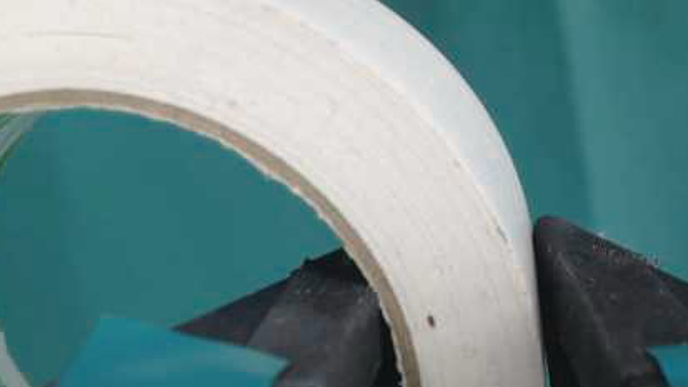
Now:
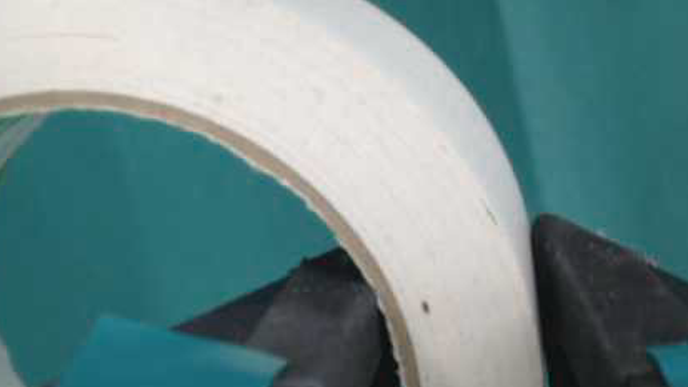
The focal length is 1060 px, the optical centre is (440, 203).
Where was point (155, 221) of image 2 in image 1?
[287, 221]
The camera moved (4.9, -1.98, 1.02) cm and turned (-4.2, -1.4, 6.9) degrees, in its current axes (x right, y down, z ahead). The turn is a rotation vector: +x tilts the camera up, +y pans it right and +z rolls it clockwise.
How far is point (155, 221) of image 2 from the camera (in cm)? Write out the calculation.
In image 1: (287, 221)
Lens distortion: small
With the camera's turn undone = (287, 221) rotated by (4.2, 1.4, -6.9) degrees = (312, 160)
Shift in x = 312 - 155 = 157 px
Pixels from centre = 312 - 440 = -128 px
Depth = (focal length · move right - pixels from centre · move ahead) / shift = (1060 · 4.9 - (-128) · 1.02) / 157 = (5194 - (-130.56)) / 157 = 5324.56 / 157 = 33.9 cm
